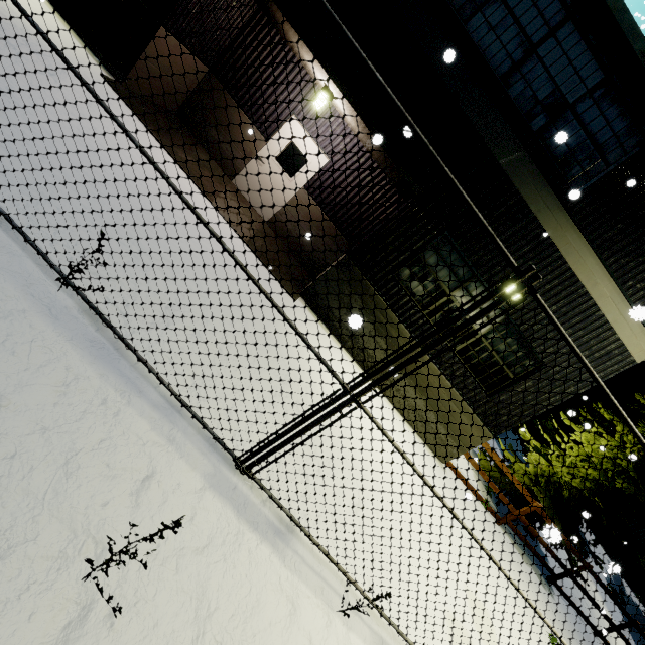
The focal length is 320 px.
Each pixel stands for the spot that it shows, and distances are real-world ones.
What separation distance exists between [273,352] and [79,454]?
3.15 m

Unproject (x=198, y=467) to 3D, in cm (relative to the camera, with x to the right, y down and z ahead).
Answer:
(-111, 129, 288)

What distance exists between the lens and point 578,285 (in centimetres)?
691

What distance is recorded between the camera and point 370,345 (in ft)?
26.3

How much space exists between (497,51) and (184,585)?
8967 mm

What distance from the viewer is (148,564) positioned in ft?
7.06

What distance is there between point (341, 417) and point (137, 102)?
847cm

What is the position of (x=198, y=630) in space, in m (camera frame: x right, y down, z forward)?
(-0.83, 2.04, 2.14)

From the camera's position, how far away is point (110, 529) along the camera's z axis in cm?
210

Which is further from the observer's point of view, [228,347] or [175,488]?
[228,347]

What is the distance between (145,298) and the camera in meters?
3.67

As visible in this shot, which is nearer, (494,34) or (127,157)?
(127,157)

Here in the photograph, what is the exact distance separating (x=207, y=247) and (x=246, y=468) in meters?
3.92

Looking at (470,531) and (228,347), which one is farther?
(228,347)

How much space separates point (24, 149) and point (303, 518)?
16.8 ft

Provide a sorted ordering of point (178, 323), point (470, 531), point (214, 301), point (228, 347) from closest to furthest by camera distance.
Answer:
1. point (470, 531)
2. point (178, 323)
3. point (228, 347)
4. point (214, 301)

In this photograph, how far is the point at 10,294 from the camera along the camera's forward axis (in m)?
2.51

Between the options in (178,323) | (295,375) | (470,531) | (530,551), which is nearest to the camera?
(470,531)

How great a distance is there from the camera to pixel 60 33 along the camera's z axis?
250 inches

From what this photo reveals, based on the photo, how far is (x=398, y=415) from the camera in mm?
8375

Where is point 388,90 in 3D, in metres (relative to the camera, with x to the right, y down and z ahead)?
(0.43, -1.51, 2.10)

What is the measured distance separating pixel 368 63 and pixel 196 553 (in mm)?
3641

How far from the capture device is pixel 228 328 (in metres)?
4.61
